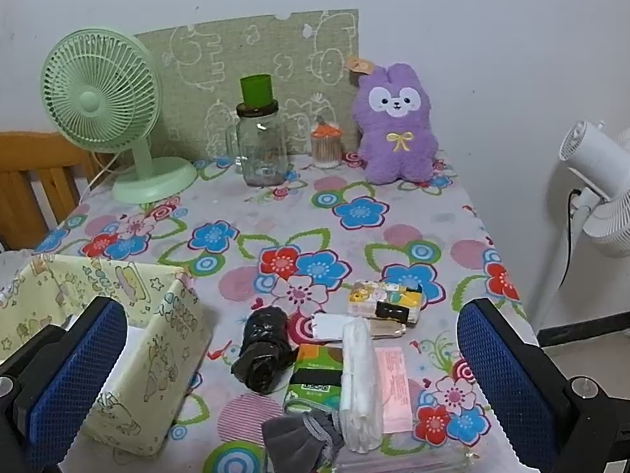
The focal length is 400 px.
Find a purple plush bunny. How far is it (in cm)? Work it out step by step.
Location: (393, 106)
Edge pixels: (361, 130), (429, 120)
Size in the image = √((429 - 361)² + (130 - 120)²) = 69 px
Physical size ≈ 12.1 cm
Depth = focal length × physical size / size in the image = 400 × 12.1 / 69 = 70.1 cm
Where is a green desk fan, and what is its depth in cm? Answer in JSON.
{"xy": [101, 86], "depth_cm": 55.1}
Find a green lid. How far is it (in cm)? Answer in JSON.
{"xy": [256, 89], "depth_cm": 64.1}
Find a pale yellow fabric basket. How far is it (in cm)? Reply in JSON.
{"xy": [137, 405], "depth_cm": 25.1}
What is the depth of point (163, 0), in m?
0.702
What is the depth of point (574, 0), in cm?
60.2
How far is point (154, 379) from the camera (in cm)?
27.8
